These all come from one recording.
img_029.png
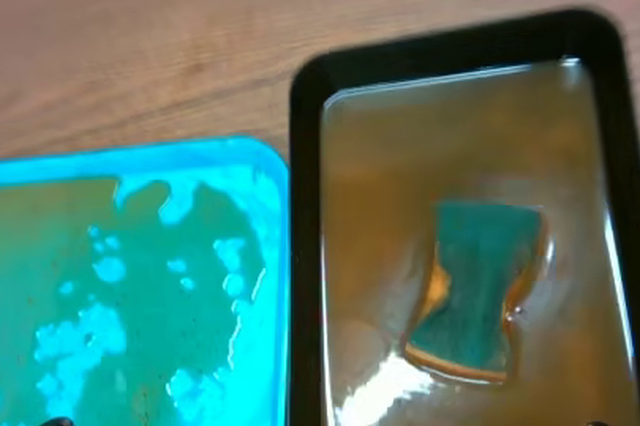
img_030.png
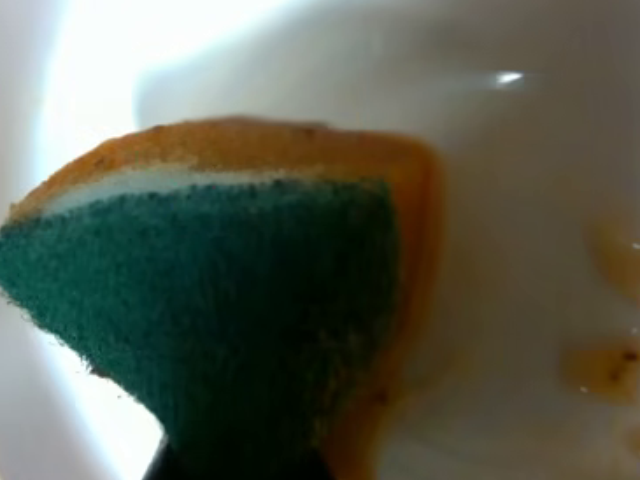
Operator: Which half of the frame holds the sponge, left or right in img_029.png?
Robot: Right.
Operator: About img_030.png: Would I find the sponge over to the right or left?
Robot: Left.
